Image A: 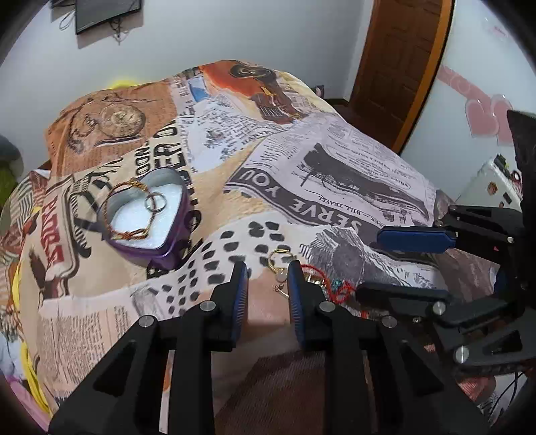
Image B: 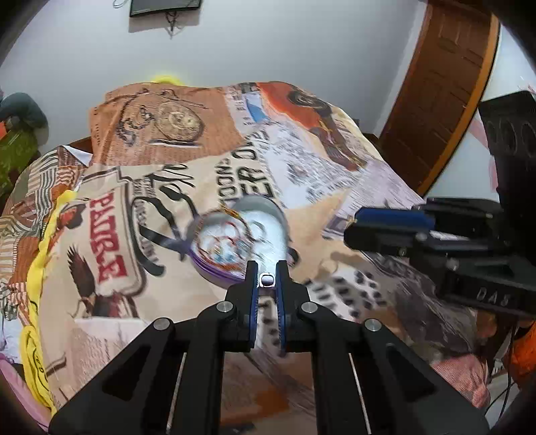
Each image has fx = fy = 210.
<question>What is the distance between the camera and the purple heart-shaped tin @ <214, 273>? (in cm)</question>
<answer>approx. 16.7 cm</answer>
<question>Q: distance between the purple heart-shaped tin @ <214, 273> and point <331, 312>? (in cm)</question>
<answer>approx. 11.8 cm</answer>
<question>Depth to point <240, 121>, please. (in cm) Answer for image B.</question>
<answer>approx. 54.0 cm</answer>
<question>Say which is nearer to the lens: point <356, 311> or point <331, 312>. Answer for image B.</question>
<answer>point <331, 312></answer>
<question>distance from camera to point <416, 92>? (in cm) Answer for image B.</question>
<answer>approx. 129.3 cm</answer>
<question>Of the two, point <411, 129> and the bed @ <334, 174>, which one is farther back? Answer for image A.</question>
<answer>point <411, 129></answer>
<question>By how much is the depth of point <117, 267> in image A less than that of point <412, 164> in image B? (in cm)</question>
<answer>142.2 cm</answer>
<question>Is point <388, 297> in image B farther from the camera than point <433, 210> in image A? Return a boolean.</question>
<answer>false</answer>
